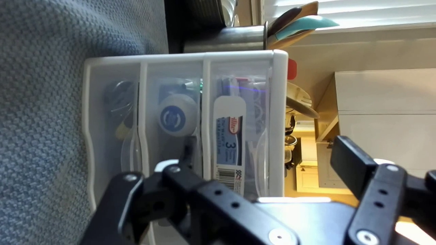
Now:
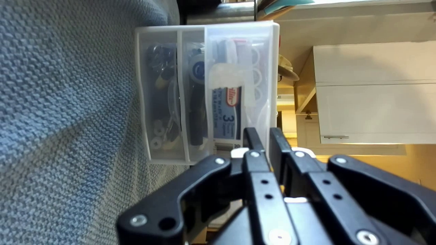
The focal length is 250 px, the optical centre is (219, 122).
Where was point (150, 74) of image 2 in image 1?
[104, 121]
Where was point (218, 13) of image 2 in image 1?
[220, 39]
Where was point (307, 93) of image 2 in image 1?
[328, 121]
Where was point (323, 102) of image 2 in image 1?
[347, 132]
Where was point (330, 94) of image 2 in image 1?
[354, 124]
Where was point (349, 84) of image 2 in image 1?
[376, 113]
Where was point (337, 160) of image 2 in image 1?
moved
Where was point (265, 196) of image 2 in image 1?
on the gripper
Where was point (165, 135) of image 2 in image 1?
hidden
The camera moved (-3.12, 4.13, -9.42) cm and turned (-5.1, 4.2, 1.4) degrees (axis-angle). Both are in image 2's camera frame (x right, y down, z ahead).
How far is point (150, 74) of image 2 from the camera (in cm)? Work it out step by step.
In image 1: (104, 121)
Lens distortion: small
With the camera's turn undone = (104, 121) rotated by (5.1, -4.2, -1.4) degrees = (80, 101)
Parallax in x = 80 - 150 = -70 px
Pixels from centre = 80 - 219 = -139 px
Depth = (focal length · move right - pixels from centre · move ahead) / parallax = (250 · (-3.12) - (-139) · (-9.42)) / (-70) = (-780 - 1309.38) / (-70) = -2089.38 / (-70) = 29.8 cm
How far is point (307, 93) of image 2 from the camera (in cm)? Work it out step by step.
In image 1: (328, 121)
Lens distortion: small
With the camera's turn undone = (328, 121) rotated by (5.1, -4.2, -1.4) degrees = (307, 97)
Parallax in y = 97 - 93 = 4 px, too small to triangulate
Depth ≈ 193.5 cm
